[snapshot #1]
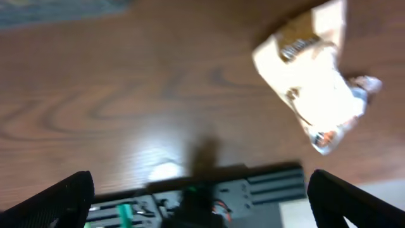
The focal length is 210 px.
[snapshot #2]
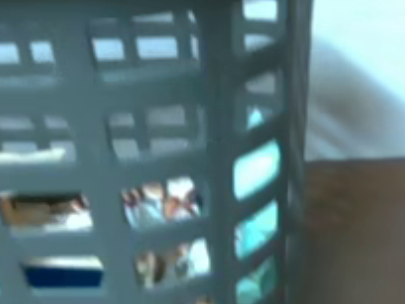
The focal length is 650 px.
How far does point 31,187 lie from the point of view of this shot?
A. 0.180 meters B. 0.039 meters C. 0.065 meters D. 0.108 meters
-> A. 0.180 meters
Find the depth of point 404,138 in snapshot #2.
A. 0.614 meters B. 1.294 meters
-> A. 0.614 meters
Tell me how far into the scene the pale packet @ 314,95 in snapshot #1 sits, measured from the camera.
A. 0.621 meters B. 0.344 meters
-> B. 0.344 meters
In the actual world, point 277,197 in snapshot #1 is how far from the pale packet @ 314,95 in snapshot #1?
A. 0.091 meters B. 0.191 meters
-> B. 0.191 meters
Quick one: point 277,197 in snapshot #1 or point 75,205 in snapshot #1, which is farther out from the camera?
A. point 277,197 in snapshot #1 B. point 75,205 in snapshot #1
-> A. point 277,197 in snapshot #1
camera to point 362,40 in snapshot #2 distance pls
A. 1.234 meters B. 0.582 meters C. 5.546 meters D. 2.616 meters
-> B. 0.582 meters
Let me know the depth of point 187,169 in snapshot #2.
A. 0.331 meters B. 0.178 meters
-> B. 0.178 meters
